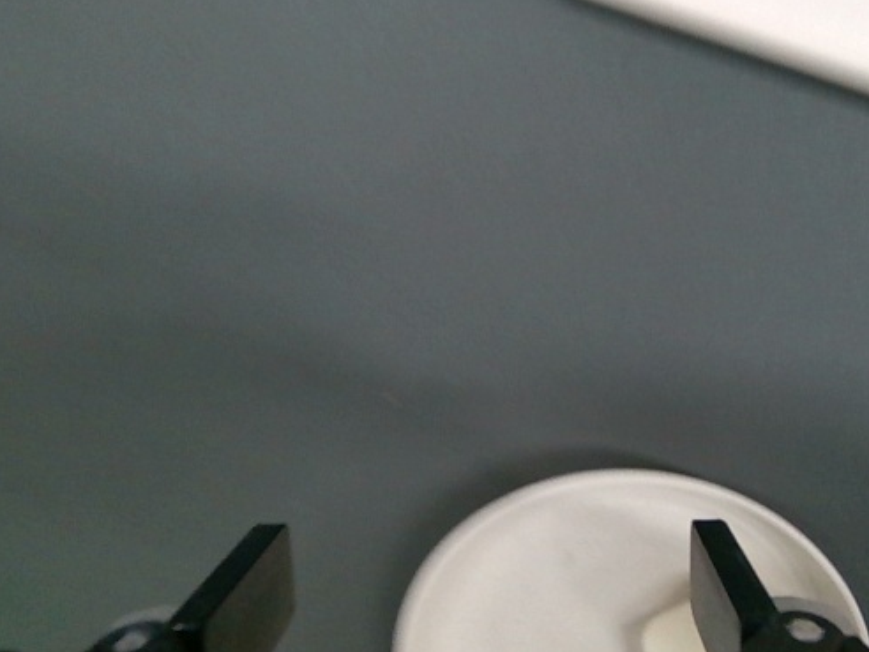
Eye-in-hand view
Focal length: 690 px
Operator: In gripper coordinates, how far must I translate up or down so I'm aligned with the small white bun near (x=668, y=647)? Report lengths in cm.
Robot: down by 9.8
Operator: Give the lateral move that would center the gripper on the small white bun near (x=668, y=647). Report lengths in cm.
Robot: right by 6.7
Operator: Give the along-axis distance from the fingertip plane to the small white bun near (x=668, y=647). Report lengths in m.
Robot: 0.125
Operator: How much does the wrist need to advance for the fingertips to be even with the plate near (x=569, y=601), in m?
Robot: 0.131
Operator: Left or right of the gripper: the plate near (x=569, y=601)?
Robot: right
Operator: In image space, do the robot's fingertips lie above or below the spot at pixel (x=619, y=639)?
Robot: above
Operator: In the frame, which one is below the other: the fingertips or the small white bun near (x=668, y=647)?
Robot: the small white bun near (x=668, y=647)
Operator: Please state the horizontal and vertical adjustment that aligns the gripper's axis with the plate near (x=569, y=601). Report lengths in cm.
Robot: right by 2.4 and down by 7.9
